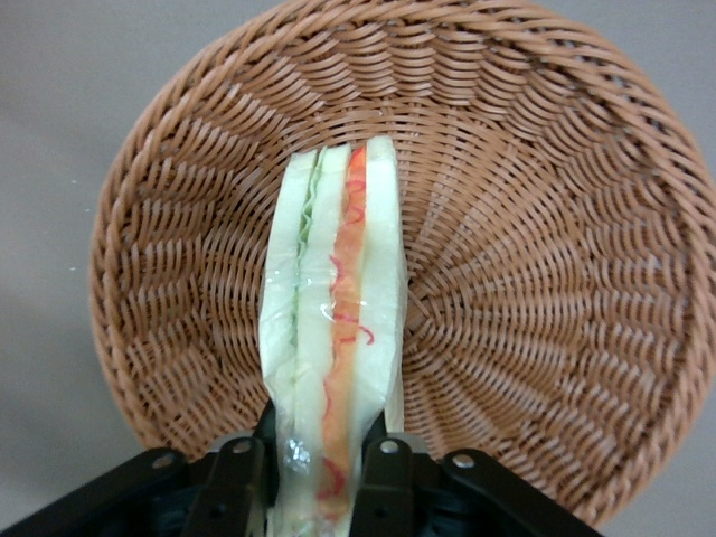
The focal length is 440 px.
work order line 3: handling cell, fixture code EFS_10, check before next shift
Looking at this photo, what's the depth of the reddish-brown wicker basket at pixel (537, 223)?
Answer: 9 inches
The spot at (320, 405) or the spot at (587, 160), which one's closer?
Answer: the spot at (320, 405)
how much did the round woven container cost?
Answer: can't tell from the photo
What is the distance between the camera and the spot at (584, 59)?
Answer: 7 inches
depth from camera for the sandwich at pixel (333, 337)
Answer: 6 inches
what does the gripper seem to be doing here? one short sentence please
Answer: it seems to be putting a sandwich into a basket or lifting it out.
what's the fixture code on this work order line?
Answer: EFS_10
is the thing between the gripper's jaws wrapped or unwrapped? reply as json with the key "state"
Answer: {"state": "wrapped"}
